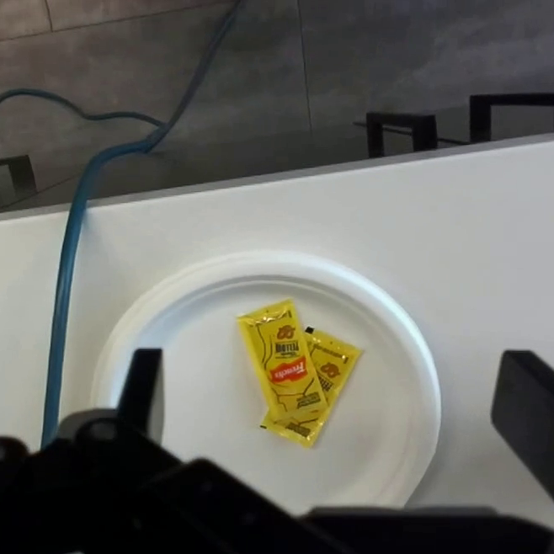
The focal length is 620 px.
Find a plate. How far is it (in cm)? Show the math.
Pixel: (362, 468)
Edges: (136, 300), (435, 446)
Span in the image = √((435 − 136)² + (446 − 300)²) = 333 px
Physical span ≈ 21.5 cm
Distance from the camera = focal length × physical span / span in the image = 620 × 21.5 / 333 = 40.0 cm
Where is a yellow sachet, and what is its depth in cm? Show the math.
Pixel: (272, 333)
Edges: (256, 373), (309, 356)
Span in the image = √((309 − 256)² + (373 − 356)²) = 56 px
Physical span ≈ 3.7 cm
Distance from the camera = focal length × physical span / span in the image = 620 × 3.7 / 56 = 41.0 cm
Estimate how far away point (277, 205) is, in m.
0.378
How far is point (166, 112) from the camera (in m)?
1.215
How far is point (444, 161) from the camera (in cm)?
36.5
